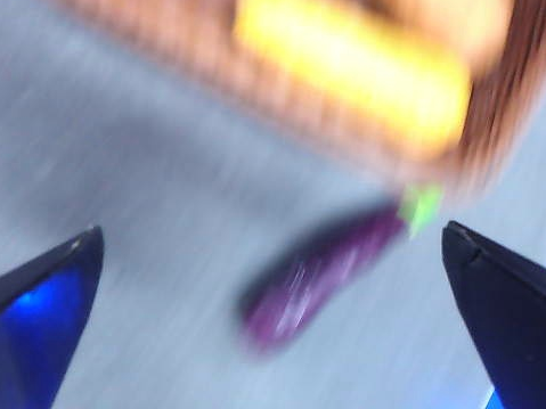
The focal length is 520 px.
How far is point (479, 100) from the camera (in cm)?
32.7
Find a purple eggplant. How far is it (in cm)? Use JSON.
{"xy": [287, 300], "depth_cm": 33.4}
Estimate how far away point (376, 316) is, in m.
0.366
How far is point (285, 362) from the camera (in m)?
0.357
